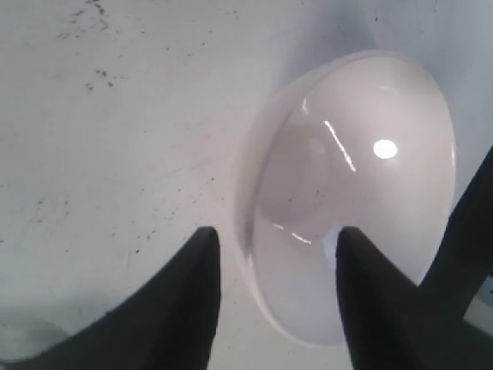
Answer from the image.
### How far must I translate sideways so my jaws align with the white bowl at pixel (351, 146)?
37 mm right

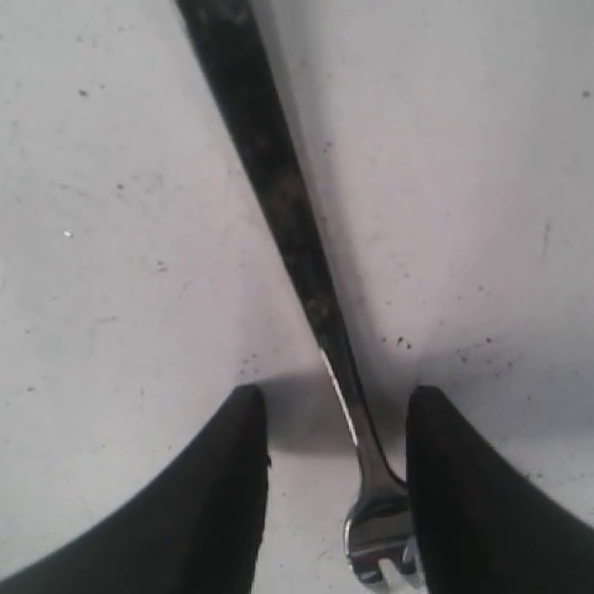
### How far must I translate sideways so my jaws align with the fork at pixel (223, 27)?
16 mm left

